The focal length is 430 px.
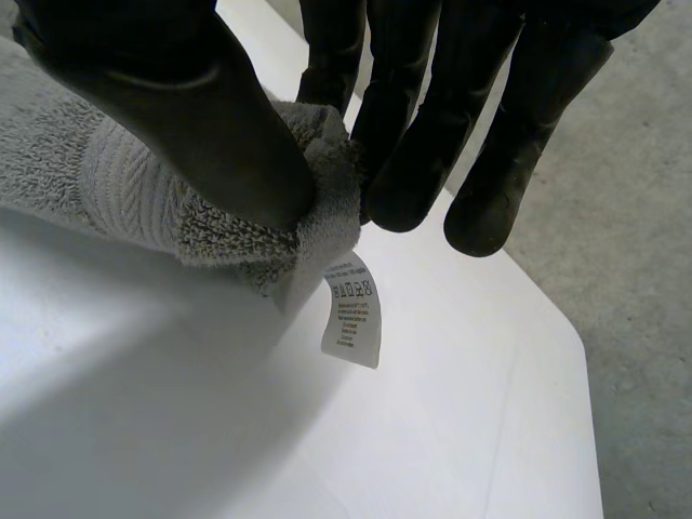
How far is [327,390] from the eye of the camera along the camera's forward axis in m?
0.250

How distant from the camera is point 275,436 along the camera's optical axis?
211 millimetres

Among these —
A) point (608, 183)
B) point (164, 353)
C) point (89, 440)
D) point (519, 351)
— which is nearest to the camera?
point (89, 440)

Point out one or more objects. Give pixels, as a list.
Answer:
- white care label (351, 309)

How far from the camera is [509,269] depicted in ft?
2.072

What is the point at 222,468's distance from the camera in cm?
18.5

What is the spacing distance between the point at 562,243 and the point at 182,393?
0.605m

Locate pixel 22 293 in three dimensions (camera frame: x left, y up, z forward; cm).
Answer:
(13.3, -1.6, 17.5)

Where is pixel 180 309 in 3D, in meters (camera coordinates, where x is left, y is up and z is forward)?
(0.084, -0.028, 0.220)

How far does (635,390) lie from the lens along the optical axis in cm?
65.8

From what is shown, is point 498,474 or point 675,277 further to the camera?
point 675,277

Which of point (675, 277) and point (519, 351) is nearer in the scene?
point (519, 351)

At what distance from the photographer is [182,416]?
18.8 centimetres

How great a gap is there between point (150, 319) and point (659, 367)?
2.369ft

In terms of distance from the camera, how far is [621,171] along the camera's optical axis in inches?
22.64

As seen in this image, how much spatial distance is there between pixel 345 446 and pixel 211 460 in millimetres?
79

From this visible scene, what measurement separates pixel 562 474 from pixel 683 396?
0.416 metres

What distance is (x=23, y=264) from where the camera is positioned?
18.3 centimetres
